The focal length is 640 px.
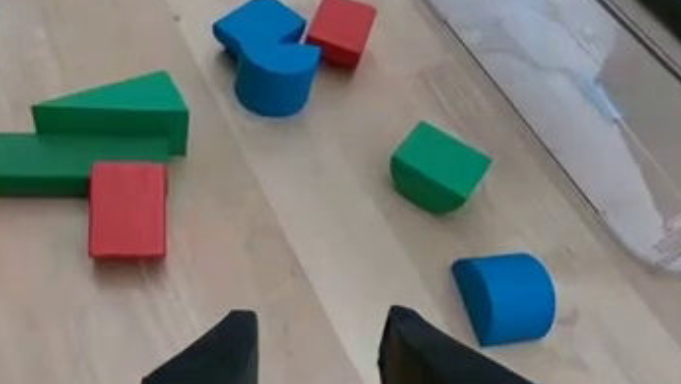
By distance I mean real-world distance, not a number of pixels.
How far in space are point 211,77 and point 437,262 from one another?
5.65 inches

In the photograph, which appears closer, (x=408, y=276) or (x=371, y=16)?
(x=408, y=276)

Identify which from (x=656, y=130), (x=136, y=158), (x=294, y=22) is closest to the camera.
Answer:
(x=136, y=158)

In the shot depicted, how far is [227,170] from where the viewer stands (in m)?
0.291

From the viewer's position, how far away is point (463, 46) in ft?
1.250

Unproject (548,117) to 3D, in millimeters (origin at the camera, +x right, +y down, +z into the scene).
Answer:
(104, -37, 340)

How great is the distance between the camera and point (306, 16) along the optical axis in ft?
1.197

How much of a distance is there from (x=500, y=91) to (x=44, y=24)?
0.806 feet

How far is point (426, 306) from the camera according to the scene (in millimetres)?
273

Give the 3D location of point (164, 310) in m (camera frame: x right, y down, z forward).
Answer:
(-0.069, 0.046, 0.244)

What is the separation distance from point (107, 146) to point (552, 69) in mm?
216

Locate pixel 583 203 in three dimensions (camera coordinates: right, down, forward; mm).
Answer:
(119, 6, 331)

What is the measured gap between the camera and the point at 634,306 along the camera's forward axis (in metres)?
0.300

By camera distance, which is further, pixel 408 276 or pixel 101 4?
pixel 101 4

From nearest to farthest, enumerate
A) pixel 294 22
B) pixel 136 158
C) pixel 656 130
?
1. pixel 136 158
2. pixel 656 130
3. pixel 294 22

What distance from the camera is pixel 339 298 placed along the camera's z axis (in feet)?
0.872

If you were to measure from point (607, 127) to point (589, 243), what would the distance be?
55mm

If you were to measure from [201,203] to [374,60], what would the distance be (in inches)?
5.36

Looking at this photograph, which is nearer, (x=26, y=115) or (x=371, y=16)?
(x=26, y=115)

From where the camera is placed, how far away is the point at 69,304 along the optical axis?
23.5cm

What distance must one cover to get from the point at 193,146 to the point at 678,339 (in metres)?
0.232

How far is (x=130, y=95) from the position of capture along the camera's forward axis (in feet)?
0.873

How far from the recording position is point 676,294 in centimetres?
30.9
